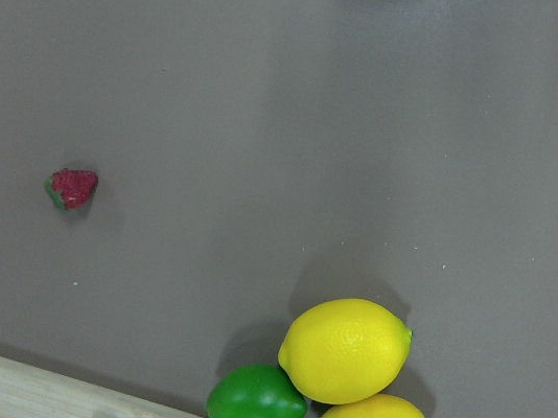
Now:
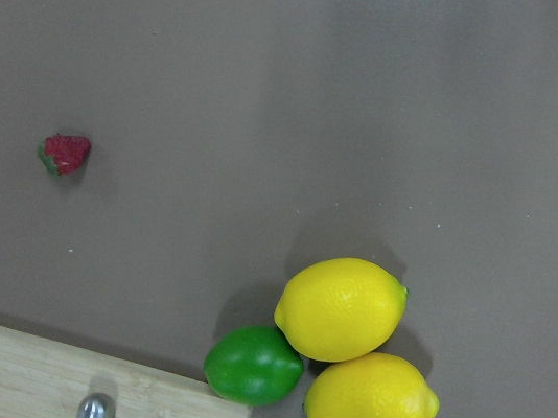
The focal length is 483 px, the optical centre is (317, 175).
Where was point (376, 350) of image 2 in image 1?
[380, 392]
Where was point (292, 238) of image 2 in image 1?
[296, 276]
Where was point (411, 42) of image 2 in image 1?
[418, 83]
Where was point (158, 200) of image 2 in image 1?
[163, 234]
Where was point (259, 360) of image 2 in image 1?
[262, 400]
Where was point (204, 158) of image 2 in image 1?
[210, 193]
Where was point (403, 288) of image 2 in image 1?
[408, 331]
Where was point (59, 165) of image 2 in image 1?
[65, 200]
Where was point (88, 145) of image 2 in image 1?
[95, 179]
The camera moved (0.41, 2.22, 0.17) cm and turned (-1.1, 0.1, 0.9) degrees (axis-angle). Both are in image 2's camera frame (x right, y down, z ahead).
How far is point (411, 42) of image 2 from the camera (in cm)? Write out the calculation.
Match in image 1: (418, 83)
Lens distortion: small
Without the rotation = (418, 83) rotated by (1.1, -0.1, -0.9) degrees = (416, 72)
Shift in y = 72 - 42 = 30 px
Pixels from centre = 72 - 175 = -103 px
Depth = (focal length * move down - pixels from centre * move ahead) / shift = (483 * 2.22 - (-103) * 0.17) / 30 = (1072.26 - (-17.51)) / 30 = 1089.77 / 30 = 36.3 cm
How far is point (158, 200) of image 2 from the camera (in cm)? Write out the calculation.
Match in image 1: (163, 234)
Lens distortion: small
Without the rotation = (163, 234) rotated by (1.1, -0.1, -0.9) degrees = (163, 227)
Shift in y = 227 - 200 = 27 px
Pixels from centre = 227 - 175 = 52 px
Depth = (focal length * move down - pixels from centre * move ahead) / shift = (483 * 2.22 - 52 * 0.17) / 27 = (1072.26 - 8.84) / 27 = 1063.42 / 27 = 39.4 cm
